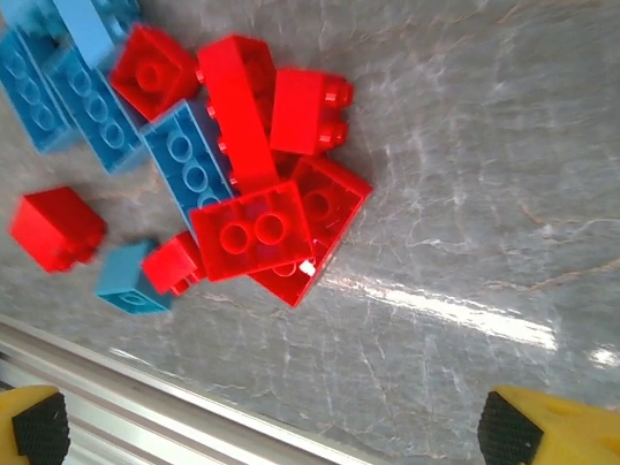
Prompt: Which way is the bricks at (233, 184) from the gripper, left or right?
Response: left

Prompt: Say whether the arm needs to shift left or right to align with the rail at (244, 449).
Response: left

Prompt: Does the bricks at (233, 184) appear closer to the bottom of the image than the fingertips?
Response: no

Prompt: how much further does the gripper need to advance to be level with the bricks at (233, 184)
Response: about 12.4 centimetres

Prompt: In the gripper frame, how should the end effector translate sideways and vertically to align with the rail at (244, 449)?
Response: left: 1.7 centimetres and down: 17.1 centimetres

